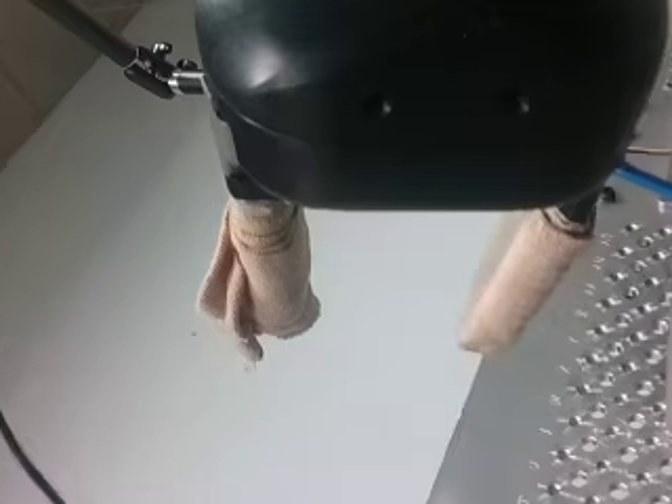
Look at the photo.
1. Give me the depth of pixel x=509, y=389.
0.374m
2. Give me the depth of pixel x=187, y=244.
1.664m
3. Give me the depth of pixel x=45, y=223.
1.973m
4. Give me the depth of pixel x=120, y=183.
1.955m
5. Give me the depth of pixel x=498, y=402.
0.372m
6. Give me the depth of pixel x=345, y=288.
1.375m
